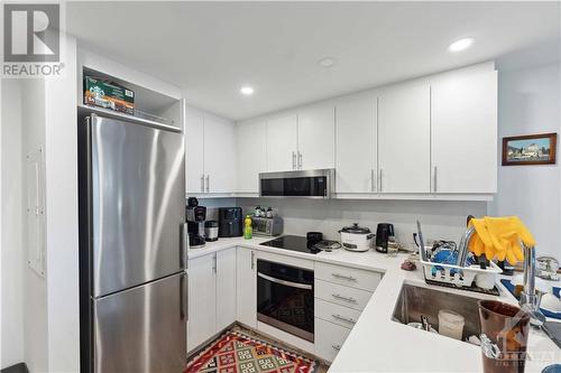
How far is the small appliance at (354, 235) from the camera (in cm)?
188.1
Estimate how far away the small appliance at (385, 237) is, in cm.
186.1
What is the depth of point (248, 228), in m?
2.39
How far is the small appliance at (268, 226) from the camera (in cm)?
250.2
